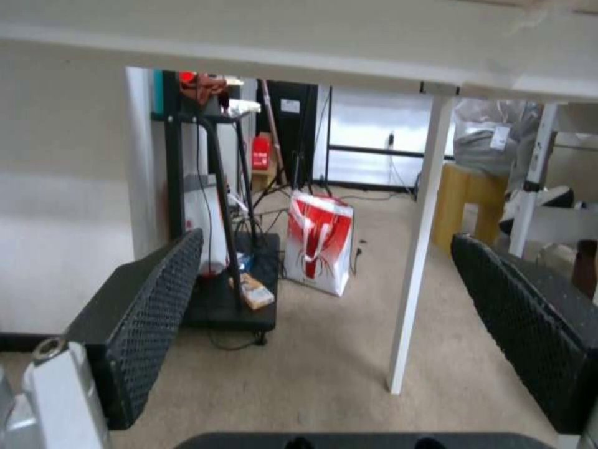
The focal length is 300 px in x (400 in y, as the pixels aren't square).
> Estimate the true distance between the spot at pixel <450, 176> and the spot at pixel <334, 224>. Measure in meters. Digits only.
0.95
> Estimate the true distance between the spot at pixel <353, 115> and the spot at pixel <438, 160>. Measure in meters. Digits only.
2.16
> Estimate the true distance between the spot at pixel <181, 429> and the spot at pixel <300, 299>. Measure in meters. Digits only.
0.64
